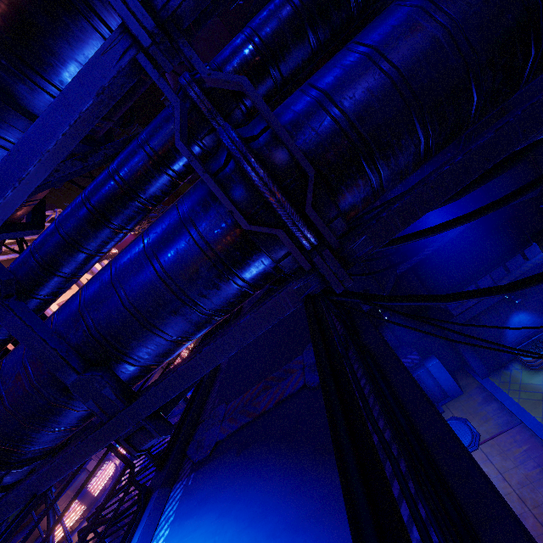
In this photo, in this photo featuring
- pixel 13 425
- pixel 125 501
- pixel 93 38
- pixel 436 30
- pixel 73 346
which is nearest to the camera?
pixel 436 30

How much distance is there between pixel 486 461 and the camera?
40.4 ft

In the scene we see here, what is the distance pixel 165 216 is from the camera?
2.71 metres

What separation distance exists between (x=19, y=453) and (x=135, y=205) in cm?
333

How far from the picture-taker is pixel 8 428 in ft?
10.1

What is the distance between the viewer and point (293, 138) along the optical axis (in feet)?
7.48

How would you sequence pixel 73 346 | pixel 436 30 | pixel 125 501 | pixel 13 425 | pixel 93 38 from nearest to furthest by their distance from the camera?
pixel 436 30 < pixel 93 38 < pixel 73 346 < pixel 13 425 < pixel 125 501

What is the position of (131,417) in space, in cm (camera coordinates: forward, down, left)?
(264, 141, 136)

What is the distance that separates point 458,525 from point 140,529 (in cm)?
377

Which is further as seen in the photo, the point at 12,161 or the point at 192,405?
the point at 192,405

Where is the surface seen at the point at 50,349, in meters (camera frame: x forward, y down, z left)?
(2.46, 0.71, 2.00)

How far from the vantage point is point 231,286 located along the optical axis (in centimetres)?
266

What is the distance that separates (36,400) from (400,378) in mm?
3845

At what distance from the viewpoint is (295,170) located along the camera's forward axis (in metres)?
2.21

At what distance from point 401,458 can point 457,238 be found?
55.3ft

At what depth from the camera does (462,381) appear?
16094mm

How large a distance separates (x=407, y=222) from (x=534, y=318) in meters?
18.0

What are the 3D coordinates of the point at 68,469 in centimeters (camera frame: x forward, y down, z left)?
(284, 207, 212)

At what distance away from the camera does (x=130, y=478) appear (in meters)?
3.79

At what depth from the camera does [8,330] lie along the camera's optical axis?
243cm

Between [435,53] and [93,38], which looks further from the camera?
[93,38]

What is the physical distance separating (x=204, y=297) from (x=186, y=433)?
348 centimetres

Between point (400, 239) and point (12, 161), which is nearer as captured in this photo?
point (12, 161)
